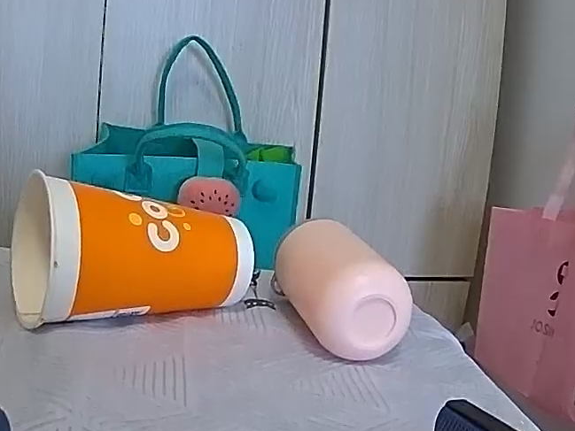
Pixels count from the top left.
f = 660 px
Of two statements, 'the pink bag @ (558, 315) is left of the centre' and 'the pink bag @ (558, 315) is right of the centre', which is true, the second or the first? The second.
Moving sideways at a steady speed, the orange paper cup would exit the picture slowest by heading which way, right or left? Right.
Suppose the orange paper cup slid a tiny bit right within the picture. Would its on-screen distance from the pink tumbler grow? No.
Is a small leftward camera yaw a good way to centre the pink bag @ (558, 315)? No.
